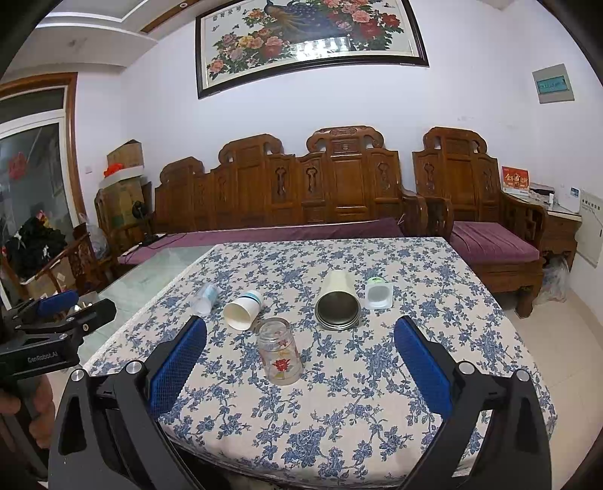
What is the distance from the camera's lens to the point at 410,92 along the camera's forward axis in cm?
117.3

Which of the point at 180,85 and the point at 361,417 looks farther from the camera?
the point at 180,85

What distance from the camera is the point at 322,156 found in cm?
146.7

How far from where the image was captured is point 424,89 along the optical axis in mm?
1130

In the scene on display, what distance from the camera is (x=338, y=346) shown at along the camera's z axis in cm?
40.6

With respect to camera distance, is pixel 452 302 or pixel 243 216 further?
pixel 243 216

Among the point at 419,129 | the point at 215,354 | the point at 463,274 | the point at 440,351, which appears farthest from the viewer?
the point at 419,129

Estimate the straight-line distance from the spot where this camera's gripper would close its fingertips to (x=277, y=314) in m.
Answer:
0.41

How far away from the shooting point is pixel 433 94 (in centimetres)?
112.6

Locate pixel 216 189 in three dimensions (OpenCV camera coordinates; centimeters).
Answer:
(-65.9, -51.2, 170.5)

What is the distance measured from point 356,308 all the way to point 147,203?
93.50 inches

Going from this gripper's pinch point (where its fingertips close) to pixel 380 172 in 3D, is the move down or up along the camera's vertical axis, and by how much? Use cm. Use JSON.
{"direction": "up", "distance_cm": 57.3}

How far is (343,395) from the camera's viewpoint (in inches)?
11.98

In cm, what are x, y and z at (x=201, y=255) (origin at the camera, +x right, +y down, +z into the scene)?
(-42.7, 0.7, 93.7)

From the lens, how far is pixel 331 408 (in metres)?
0.28

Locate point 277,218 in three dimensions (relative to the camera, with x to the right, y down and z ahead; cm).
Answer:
(-16.2, -25.5, 162.0)

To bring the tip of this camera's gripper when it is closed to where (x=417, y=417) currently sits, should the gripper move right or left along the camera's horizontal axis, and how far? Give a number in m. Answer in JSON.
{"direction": "right", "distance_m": 0.166}

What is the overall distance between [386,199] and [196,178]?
58.69 inches

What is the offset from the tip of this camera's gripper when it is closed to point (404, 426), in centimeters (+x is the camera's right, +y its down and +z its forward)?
(14.3, 20.2, 10.3)

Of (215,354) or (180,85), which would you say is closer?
(215,354)

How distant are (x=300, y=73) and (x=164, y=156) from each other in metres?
1.41

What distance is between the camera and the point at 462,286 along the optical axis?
0.50 meters

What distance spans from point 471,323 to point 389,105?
4.823ft

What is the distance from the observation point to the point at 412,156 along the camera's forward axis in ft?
4.36

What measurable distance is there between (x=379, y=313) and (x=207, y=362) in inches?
14.66

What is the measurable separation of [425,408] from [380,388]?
8.2 centimetres

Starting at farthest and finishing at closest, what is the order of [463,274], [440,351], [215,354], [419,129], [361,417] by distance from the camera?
[419,129] > [463,274] > [215,354] > [361,417] > [440,351]
